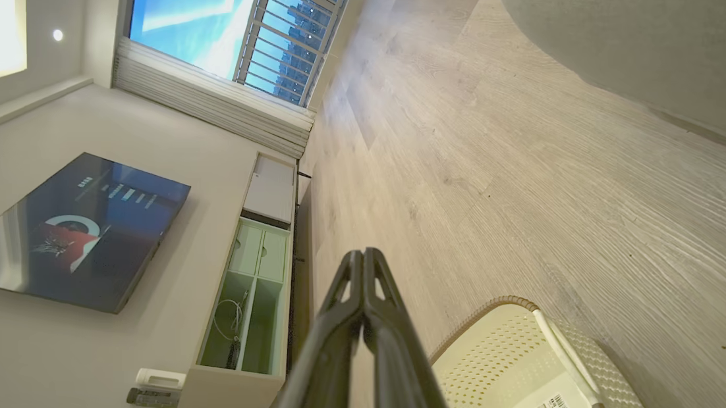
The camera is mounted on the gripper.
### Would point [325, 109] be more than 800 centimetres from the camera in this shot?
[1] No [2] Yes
[1] No

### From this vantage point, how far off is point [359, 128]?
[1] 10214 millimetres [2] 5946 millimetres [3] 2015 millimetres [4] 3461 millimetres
[3] 2015 millimetres

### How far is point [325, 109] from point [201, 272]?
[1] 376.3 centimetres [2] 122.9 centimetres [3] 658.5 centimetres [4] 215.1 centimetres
[4] 215.1 centimetres

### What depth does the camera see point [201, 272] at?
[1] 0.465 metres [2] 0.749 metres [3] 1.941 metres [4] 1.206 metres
[3] 1.941 metres

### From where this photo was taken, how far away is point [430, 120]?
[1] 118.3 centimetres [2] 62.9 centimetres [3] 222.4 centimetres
[1] 118.3 centimetres

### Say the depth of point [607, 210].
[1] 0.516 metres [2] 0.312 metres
[1] 0.516 metres

